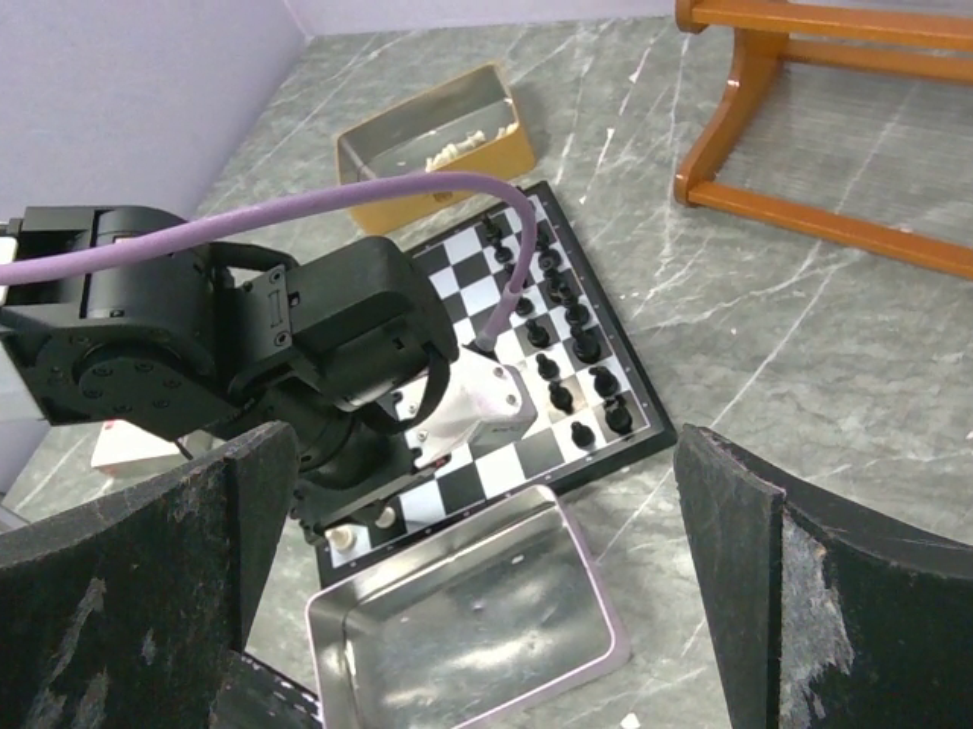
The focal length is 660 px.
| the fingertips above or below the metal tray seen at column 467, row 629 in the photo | above |
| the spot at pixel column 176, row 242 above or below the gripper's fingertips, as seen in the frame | above |
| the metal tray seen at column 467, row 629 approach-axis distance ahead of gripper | 6.7 centimetres |
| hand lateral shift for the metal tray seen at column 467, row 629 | left 2.3 centimetres |
